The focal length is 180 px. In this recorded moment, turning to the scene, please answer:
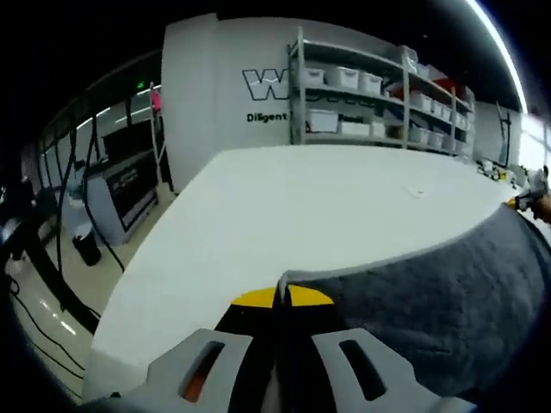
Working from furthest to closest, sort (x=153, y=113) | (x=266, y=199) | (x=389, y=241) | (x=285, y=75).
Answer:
(x=285, y=75), (x=153, y=113), (x=266, y=199), (x=389, y=241)

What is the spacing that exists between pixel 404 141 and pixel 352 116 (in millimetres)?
851

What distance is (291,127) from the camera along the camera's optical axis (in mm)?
2300

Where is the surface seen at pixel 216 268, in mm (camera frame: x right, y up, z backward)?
(-59, -60, -159)

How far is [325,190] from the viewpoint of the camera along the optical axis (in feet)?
1.040

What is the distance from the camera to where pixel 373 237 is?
191 millimetres

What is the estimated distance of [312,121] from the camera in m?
1.953

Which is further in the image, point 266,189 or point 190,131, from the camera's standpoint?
point 190,131

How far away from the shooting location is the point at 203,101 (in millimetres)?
1803

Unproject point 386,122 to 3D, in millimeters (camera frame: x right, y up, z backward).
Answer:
(1782, 1371, -2410)

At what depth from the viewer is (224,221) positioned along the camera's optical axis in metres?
0.238

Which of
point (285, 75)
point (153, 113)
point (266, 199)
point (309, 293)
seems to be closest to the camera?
point (309, 293)

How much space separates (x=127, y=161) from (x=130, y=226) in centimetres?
65.3

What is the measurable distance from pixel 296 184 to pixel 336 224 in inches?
5.95

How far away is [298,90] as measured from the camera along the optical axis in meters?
1.969

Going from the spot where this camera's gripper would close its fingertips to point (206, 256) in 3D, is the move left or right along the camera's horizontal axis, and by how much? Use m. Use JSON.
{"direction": "left", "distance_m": 0.073}

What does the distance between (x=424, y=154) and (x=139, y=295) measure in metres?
1.268

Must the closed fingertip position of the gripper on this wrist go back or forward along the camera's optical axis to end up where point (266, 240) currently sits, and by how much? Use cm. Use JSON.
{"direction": "forward", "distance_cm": 7.3}

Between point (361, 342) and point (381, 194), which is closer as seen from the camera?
point (361, 342)

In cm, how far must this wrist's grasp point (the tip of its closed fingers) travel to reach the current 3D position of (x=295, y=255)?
5.2

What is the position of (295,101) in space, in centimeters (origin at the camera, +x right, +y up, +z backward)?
(22.0, 135.5, -211.3)

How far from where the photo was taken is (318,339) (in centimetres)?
6.1

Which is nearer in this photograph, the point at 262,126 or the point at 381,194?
the point at 381,194

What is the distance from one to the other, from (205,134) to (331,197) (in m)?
2.143

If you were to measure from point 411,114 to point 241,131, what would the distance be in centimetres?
301.8

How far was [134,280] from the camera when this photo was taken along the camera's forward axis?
0.133 metres

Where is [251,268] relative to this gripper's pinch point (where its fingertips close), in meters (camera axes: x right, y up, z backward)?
(-0.022, -0.007, -0.035)
